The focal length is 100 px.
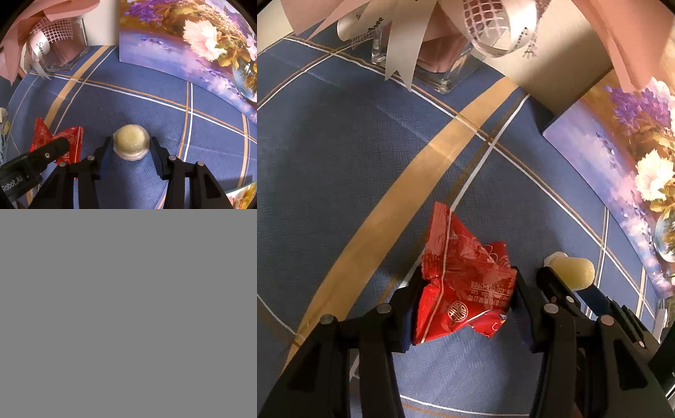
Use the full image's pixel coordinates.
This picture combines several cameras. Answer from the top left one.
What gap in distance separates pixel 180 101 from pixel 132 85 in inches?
3.36

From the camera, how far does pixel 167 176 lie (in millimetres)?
63

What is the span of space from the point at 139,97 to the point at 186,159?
0.383 feet

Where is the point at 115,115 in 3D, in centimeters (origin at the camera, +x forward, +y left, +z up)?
(13.9, 2.0, -0.4)

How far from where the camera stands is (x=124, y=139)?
10.2cm

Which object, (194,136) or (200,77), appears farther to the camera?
(200,77)

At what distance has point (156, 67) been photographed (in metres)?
0.173

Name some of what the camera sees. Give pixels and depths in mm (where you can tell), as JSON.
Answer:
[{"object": "packet", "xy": [72, 136]}, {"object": "square glass vase", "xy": [71, 55]}, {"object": "pale yellow jelly cup", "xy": [131, 143], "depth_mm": 99}]

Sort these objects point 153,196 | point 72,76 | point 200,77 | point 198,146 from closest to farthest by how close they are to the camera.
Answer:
point 153,196 < point 198,146 < point 200,77 < point 72,76

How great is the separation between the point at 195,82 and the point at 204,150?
0.129m

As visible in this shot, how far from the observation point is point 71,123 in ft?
0.443

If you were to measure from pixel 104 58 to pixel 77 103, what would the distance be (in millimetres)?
127

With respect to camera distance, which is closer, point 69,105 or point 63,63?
point 69,105

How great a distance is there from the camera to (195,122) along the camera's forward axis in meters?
0.130

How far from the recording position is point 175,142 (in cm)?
11.9

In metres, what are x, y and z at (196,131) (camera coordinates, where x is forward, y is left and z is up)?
(0.124, -0.102, -0.027)

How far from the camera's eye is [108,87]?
0.531 ft

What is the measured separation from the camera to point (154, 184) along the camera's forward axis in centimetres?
9.7
